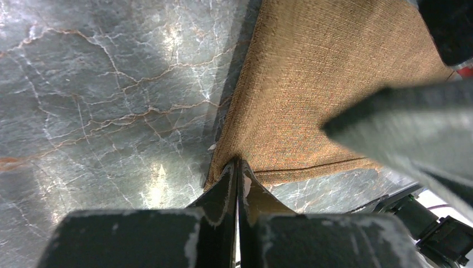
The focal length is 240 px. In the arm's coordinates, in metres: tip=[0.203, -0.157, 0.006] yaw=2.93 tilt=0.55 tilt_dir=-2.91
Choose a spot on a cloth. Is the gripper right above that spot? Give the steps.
Cloth: pixel (336, 48)
Where the gripper would land: (234, 161)
Offset right in the image ≈ 0.066 m
Offset up in the image ≈ 0.060 m
Image right, in the arm's axes = (cos(yaw), sin(yaw)) = (cos(2.93), sin(2.93)) = (-0.978, 0.210)
Image up, in the arm's axes = (-sin(yaw), cos(yaw)) = (-0.210, -0.978)
Move = offset right × image right + offset up × image up = 0.066 × (-0.978, 0.210) + 0.060 × (-0.210, -0.978) = (-0.077, -0.045) m
Target = tip + move = (0.203, -0.157) + (-0.077, -0.045) = (0.126, -0.202) m
Distance to move = √((-0.077)² + (-0.045)²) = 0.089 m
Lined up (within 0.02 m)? 0.089 ≥ 0.02, so no
